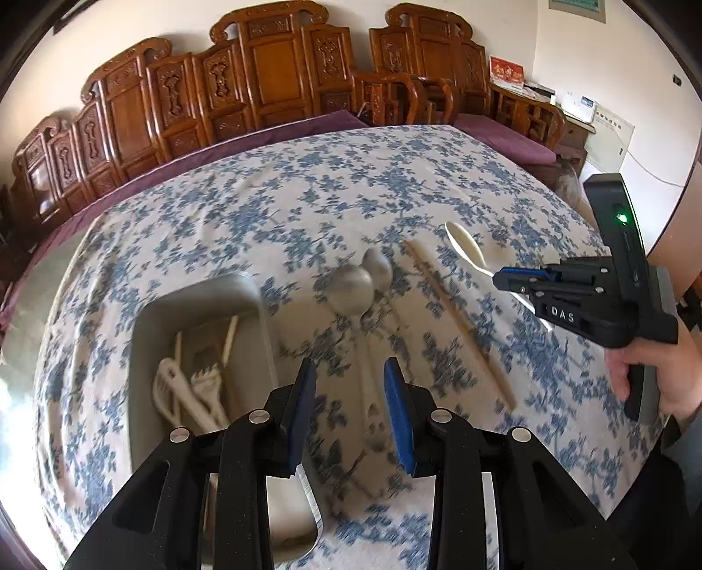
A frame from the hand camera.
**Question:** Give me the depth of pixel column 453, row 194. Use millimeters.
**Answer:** 365

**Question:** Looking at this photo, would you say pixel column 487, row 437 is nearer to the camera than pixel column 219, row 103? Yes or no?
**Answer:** Yes

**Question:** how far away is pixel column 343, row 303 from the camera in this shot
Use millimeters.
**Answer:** 244

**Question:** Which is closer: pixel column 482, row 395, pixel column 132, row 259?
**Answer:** pixel column 482, row 395

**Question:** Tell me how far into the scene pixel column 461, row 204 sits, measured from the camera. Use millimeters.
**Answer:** 350

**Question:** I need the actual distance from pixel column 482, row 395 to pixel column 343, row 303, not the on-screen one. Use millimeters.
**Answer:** 145

